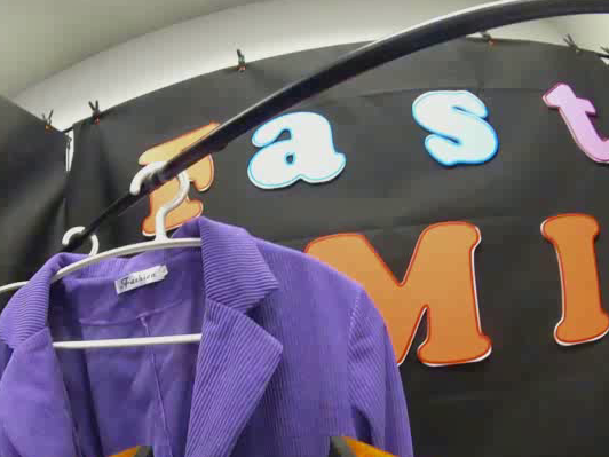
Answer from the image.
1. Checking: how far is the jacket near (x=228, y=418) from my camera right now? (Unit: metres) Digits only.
0.237
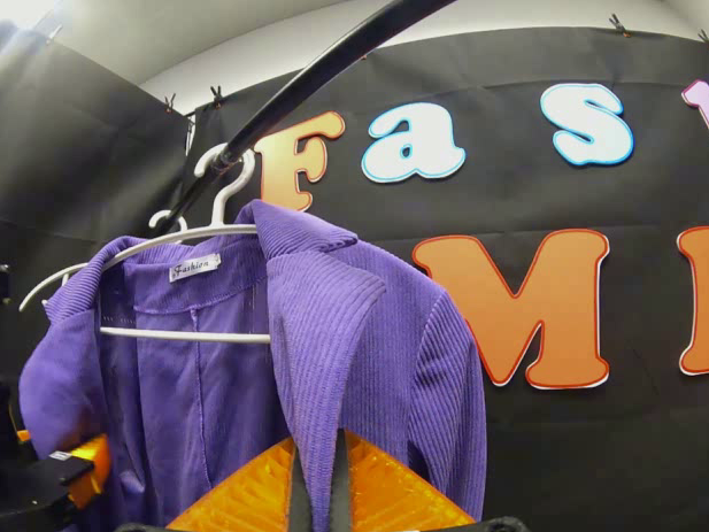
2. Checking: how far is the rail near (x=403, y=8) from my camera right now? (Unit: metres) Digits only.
0.143
